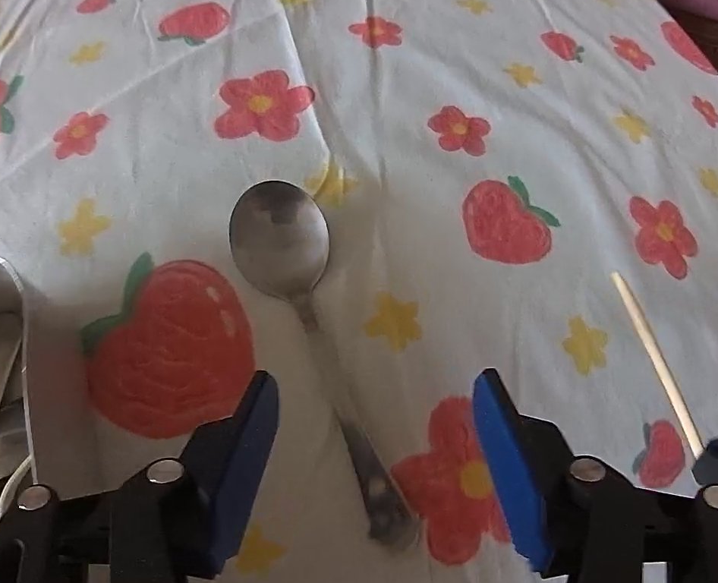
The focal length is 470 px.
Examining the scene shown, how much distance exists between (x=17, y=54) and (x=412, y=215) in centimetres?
31.5

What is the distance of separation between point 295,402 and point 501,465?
105 millimetres

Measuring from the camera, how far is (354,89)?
0.812ft

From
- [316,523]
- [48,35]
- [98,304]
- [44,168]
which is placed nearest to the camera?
[316,523]

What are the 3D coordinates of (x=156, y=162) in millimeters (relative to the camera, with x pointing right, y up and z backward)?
(-105, 65, -218)

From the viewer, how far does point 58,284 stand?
189mm

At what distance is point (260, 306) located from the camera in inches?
7.72

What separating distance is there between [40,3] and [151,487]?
1.342 ft

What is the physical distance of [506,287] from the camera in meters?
0.210

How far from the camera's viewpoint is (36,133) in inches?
8.63

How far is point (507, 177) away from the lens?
0.235m

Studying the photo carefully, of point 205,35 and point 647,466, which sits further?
point 205,35

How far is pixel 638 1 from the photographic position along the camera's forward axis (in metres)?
0.351

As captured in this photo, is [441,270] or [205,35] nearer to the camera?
[441,270]

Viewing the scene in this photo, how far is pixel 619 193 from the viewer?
24.1cm

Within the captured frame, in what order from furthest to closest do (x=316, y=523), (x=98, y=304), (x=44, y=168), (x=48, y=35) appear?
(x=48, y=35)
(x=44, y=168)
(x=98, y=304)
(x=316, y=523)

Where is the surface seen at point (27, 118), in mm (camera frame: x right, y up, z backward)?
(-209, 103, -223)

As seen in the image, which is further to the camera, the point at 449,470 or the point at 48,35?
the point at 48,35

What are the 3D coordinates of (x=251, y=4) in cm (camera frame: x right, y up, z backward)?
(-7.7, 19.6, -27.3)

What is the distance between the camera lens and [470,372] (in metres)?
0.194

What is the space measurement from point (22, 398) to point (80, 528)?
140mm

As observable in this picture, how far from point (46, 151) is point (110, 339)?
0.414ft

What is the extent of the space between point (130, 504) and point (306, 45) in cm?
26.9
